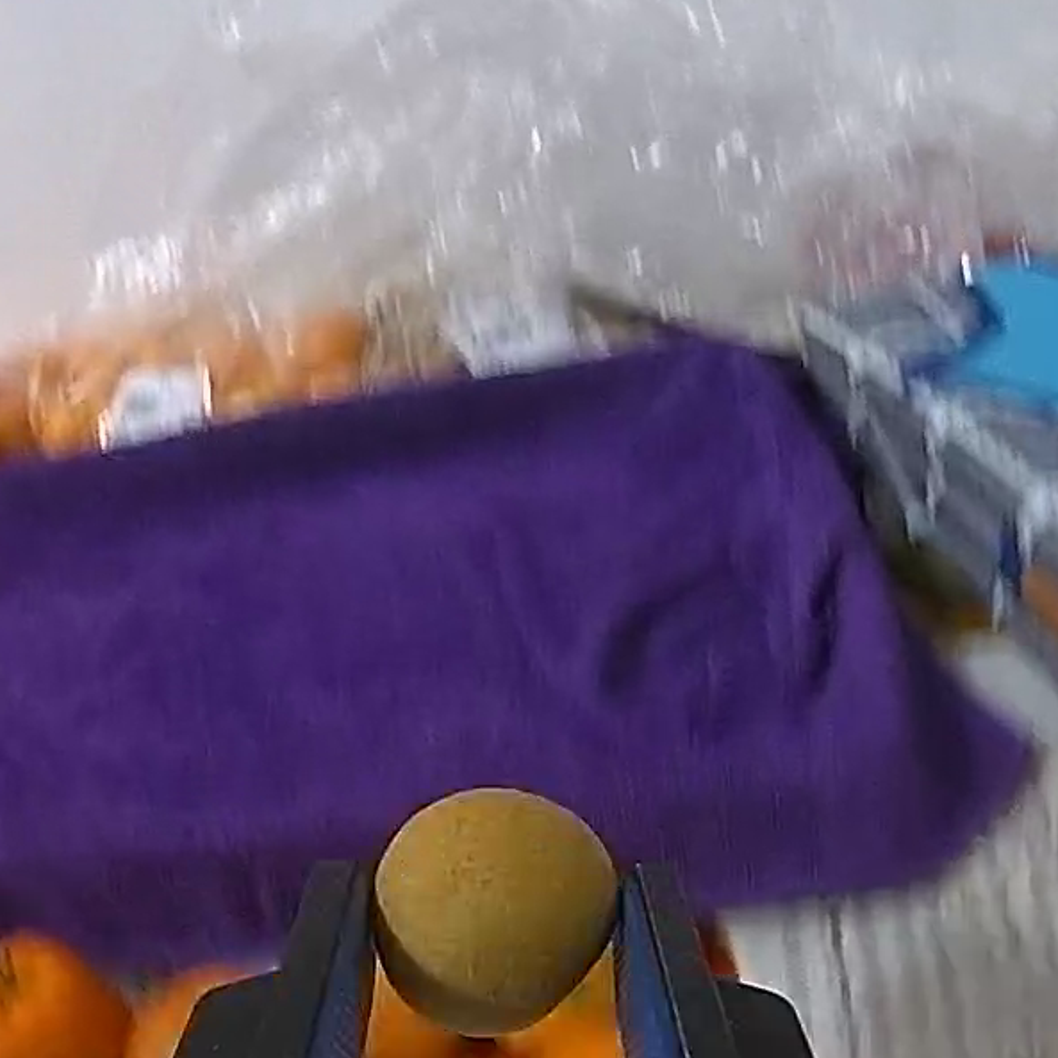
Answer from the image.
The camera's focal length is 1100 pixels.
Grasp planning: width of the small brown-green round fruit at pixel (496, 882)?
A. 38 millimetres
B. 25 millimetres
B

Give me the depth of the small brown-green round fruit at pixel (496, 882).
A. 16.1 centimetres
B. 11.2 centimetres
B

